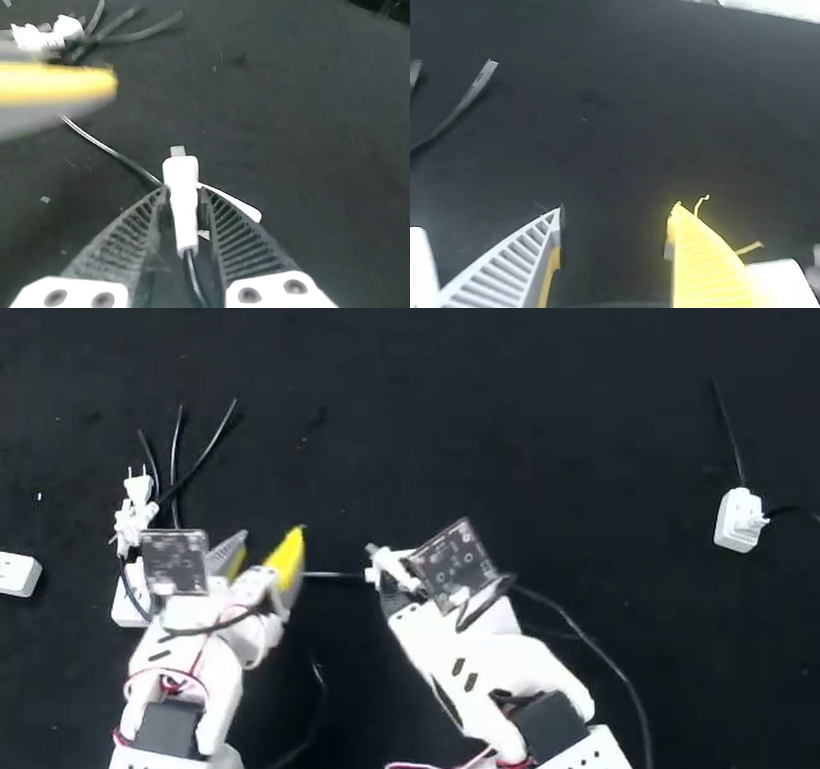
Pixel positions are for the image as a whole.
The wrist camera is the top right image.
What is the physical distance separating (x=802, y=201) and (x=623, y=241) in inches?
5.60

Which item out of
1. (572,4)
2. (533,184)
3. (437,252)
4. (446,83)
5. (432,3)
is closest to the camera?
(437,252)

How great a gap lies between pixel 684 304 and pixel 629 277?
0.13m

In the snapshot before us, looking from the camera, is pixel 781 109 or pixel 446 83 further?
pixel 781 109

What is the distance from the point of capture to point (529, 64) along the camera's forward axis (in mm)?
305

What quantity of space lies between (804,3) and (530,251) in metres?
0.86

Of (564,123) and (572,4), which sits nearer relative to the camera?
(564,123)

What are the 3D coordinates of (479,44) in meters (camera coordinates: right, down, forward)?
(-0.114, -0.092, 0.307)

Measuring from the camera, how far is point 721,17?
0.44 m

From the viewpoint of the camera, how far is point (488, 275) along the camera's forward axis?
0.09 m

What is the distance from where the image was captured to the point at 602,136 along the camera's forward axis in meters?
0.27

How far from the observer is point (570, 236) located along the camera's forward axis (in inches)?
8.46

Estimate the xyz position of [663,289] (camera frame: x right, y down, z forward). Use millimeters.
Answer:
(27, 74, 208)

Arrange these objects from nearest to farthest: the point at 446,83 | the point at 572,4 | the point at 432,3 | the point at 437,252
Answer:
the point at 437,252
the point at 446,83
the point at 432,3
the point at 572,4

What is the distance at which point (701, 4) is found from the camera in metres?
0.45

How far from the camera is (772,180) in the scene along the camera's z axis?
0.28 m

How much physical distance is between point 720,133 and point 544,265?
23.3 cm

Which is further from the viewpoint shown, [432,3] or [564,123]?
[432,3]

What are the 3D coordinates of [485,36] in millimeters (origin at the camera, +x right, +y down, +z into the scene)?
(-112, -101, 317)

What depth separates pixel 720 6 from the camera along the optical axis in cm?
45.8

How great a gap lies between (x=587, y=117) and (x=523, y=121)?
49 millimetres

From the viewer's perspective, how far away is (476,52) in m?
0.30

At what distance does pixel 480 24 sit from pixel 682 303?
31.1 centimetres
